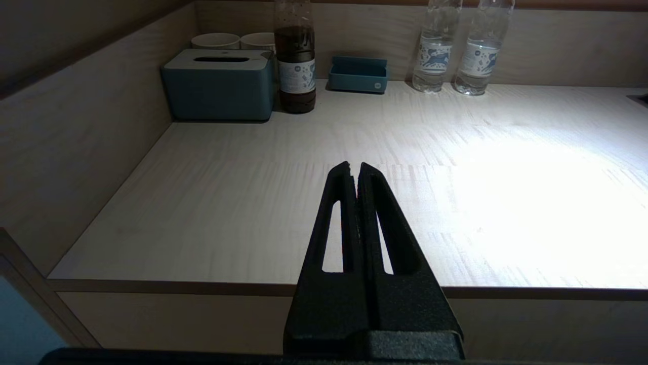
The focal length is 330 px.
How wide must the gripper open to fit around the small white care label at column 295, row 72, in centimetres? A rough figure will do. Just about 6 cm.
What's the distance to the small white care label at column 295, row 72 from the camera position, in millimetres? Around 540 mm.
